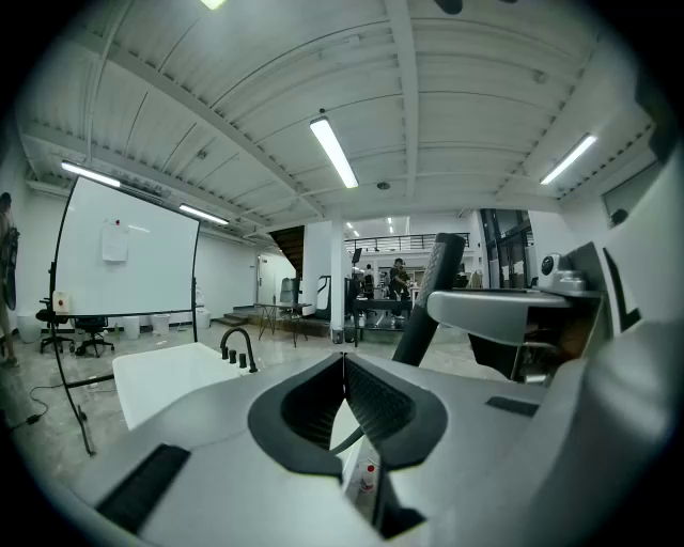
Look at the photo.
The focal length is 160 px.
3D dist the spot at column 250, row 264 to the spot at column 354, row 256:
12.7 ft
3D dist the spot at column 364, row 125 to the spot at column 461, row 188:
7.6 ft
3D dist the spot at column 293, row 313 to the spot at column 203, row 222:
12.0 ft
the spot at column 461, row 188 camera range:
8.2 ft
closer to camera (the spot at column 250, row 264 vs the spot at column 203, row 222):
the spot at column 203, row 222
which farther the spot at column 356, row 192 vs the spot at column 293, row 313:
the spot at column 293, row 313
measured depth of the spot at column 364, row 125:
5.0 ft
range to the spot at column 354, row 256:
13.6 ft
